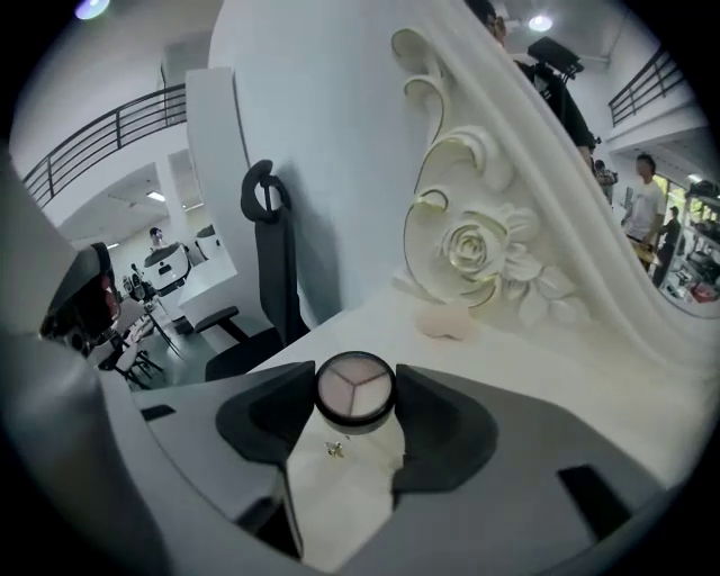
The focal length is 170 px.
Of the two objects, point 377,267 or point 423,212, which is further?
point 377,267

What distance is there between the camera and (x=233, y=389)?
0.046 meters

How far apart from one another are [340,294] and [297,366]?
1.403ft

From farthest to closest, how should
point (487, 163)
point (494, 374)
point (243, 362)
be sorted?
point (243, 362) > point (494, 374) > point (487, 163)

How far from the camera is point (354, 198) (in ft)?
0.924

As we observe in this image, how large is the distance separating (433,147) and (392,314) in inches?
7.95

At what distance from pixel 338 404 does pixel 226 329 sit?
0.962m

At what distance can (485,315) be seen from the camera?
166mm

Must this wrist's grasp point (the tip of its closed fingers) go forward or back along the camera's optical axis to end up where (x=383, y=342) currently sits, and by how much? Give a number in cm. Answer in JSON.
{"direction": "forward", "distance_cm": 9.5}

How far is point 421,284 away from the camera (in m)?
0.213

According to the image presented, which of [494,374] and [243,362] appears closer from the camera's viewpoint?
[494,374]

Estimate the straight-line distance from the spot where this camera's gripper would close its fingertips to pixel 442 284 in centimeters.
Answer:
14.4

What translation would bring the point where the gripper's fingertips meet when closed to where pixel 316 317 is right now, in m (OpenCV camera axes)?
(-0.217, 0.107, 0.716)

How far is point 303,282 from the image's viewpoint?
2.445 feet

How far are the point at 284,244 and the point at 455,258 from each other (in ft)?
1.035

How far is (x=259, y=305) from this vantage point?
930mm

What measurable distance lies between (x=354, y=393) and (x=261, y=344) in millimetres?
901

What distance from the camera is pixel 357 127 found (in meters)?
0.199

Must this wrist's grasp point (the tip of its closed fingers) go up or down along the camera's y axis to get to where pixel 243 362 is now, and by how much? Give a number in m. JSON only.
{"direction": "down", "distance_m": 0.322}

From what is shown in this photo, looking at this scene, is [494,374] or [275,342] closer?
[494,374]

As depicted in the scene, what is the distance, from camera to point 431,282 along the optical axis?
20.3 centimetres

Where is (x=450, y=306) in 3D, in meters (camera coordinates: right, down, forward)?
(0.099, 0.023, 0.176)

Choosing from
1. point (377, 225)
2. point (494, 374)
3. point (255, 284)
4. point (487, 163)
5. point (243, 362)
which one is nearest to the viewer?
point (487, 163)

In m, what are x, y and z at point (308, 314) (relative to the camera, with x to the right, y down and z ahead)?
(-0.299, 0.164, 0.932)

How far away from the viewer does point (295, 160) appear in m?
0.358

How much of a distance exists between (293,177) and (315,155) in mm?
145

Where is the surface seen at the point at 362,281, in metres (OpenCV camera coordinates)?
(0.003, -0.009, 0.389)
